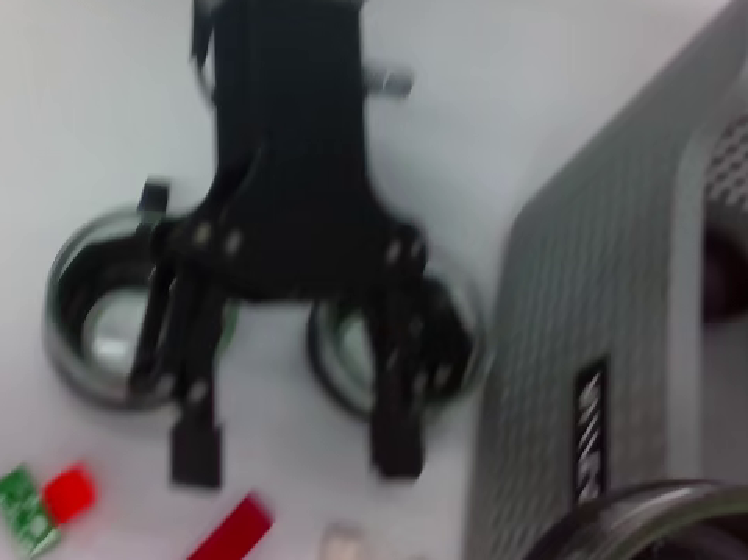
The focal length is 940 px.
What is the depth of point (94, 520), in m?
0.377
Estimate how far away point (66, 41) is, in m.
0.466
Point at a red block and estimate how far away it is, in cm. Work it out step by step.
Pixel: (71, 493)
Edge pixels: (59, 476), (81, 514)
Apparent span = √((81 − 59)² + (514 − 476)²) = 44 px
Physical span ≈ 1.7 cm
Depth = focal length × physical span ÷ apparent span = 940 × 1.7 ÷ 44 = 36.3 cm
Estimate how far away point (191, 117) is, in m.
0.464
